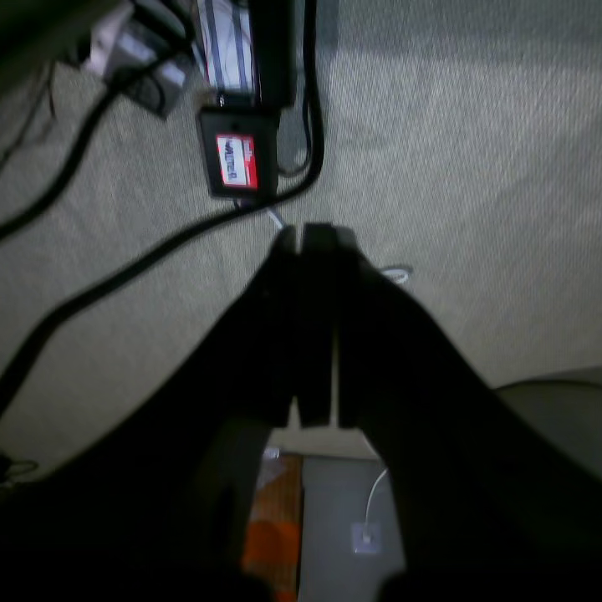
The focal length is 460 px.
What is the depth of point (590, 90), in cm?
57.1
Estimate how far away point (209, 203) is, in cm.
74.2
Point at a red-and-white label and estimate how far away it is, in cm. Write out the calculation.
Pixel: (235, 145)
Opposite edges: (234, 135), (240, 186)
Apparent size = sqrt((240 - 234)^2 + (186 - 135)^2) = 51 px
True size: about 6.7 cm
Depth = focal length * true size / apparent size = 460 * 6.7 / 51 = 60.4 cm
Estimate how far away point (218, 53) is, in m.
0.49
